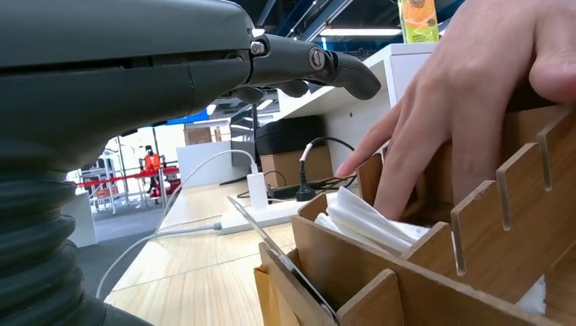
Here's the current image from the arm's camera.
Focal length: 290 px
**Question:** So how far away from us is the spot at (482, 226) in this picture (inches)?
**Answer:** About 4 in.

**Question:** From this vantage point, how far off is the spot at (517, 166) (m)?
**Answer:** Maybe 0.10 m.

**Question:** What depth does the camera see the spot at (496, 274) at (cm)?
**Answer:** 10 cm or so.

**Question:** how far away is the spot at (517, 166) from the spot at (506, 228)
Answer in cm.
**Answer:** 2 cm or so.

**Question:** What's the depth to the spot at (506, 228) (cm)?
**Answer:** Close to 10 cm.

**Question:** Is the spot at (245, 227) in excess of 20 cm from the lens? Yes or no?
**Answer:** Yes.

